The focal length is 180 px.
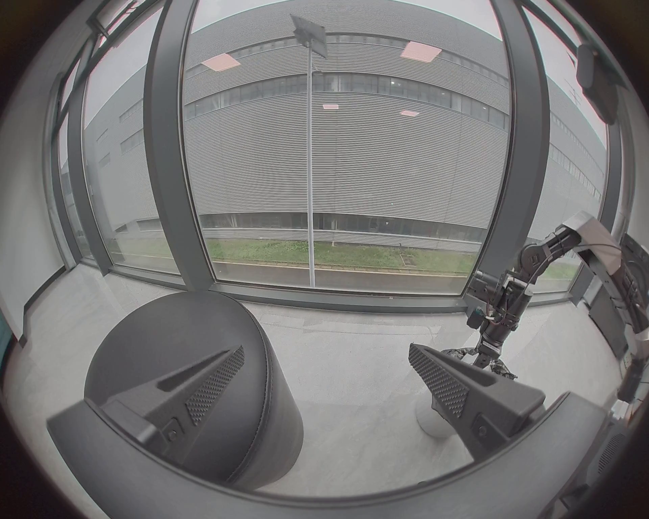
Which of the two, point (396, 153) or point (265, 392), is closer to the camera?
point (265, 392)

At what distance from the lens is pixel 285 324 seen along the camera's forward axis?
0.723 meters

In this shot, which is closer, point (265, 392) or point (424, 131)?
point (265, 392)

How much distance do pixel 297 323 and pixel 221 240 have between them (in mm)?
518

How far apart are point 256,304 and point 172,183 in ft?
2.142

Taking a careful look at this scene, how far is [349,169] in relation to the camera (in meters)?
0.554

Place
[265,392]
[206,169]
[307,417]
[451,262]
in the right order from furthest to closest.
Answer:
[451,262] → [206,169] → [307,417] → [265,392]

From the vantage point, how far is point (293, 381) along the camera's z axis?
1.693 feet

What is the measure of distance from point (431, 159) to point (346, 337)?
0.742 meters

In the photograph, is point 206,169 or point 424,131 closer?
point 424,131

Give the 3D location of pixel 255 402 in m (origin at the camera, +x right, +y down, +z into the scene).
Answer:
(-0.068, 0.138, 0.135)

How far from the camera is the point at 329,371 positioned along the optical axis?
551mm

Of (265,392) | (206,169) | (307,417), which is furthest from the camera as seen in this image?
(206,169)

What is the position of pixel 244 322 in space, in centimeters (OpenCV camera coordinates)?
(-11.2, 8.5, 22.2)

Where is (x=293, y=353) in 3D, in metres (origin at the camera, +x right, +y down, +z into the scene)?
(-0.119, 0.352, 0.606)

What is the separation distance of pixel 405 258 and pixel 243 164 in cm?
74.9

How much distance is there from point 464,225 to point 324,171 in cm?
60.8

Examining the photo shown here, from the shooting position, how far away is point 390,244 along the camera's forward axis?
686 millimetres

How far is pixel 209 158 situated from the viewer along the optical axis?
546 millimetres

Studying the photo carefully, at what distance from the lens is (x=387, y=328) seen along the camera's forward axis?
2.313 feet

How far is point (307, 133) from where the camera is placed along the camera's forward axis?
501 millimetres

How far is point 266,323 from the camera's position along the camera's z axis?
0.726m

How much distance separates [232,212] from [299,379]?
0.691m
